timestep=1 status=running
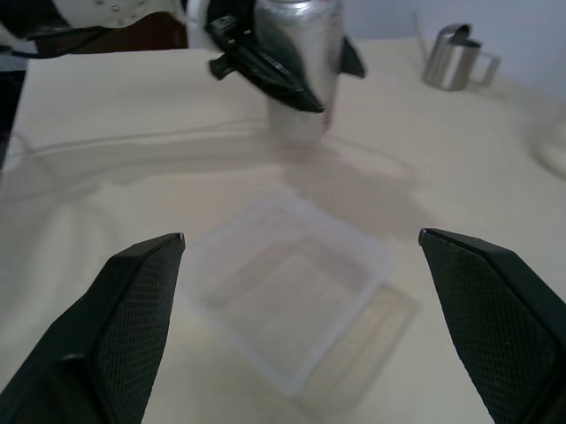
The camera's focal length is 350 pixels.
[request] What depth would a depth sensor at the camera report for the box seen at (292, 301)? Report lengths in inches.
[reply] 9.5 inches.
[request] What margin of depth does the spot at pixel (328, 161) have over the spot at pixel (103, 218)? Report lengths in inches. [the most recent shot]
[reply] 3.7 inches.
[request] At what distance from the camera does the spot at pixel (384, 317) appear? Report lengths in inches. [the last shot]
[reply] 9.4 inches.
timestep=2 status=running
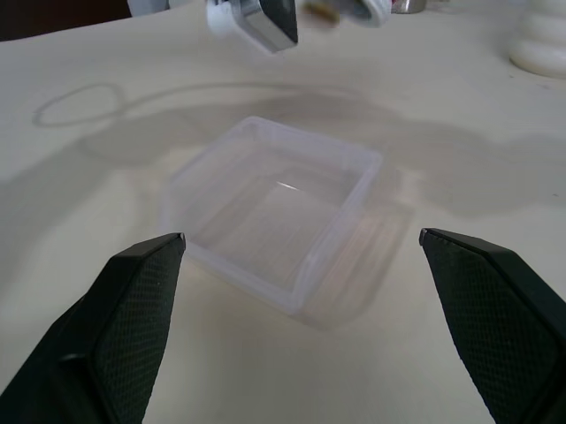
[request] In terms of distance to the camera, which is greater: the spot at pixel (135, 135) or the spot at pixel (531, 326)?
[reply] The spot at pixel (135, 135).
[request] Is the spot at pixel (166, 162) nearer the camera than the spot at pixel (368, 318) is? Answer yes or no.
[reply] No.
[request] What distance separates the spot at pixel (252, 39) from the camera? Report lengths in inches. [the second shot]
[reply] 6.6 inches.
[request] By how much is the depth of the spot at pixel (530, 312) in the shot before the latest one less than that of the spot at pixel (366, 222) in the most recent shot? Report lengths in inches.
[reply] 6.9 inches.
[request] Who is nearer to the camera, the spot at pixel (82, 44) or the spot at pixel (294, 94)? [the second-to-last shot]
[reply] The spot at pixel (294, 94).
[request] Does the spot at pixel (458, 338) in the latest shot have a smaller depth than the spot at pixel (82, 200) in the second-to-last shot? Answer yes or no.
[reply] Yes.
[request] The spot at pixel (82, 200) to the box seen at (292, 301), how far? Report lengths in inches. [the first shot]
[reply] 8.1 inches.
